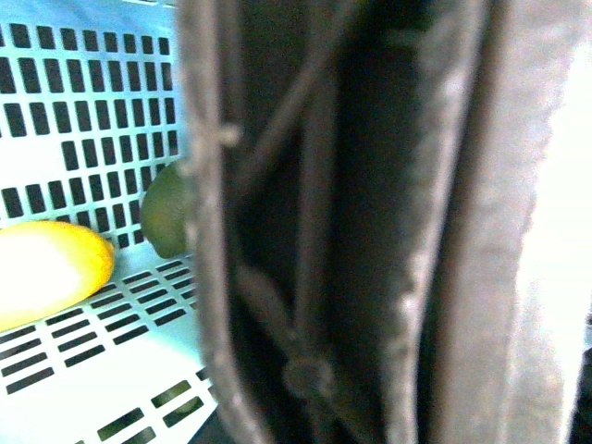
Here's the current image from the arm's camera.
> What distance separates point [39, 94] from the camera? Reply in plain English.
Point [39, 94] lies at roughly 22.5 cm from the camera.
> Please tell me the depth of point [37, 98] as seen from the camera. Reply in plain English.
Looking through the camera, point [37, 98] is about 22.5 cm away.
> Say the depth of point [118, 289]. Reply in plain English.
The scene depth at point [118, 289] is 27.1 cm.
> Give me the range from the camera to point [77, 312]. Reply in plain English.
The range from the camera to point [77, 312] is 24.9 cm.
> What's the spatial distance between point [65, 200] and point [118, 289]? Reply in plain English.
The segment joining point [65, 200] and point [118, 289] has a length of 7.3 cm.
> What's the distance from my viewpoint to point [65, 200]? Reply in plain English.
The z-distance from the camera to point [65, 200] is 25.5 cm.
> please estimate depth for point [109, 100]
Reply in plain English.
The distance from the camera to point [109, 100] is 25.4 cm.
